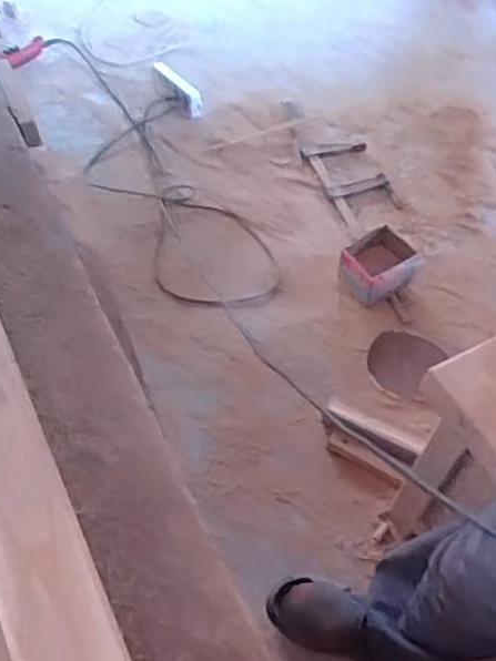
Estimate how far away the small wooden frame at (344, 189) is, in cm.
182.5
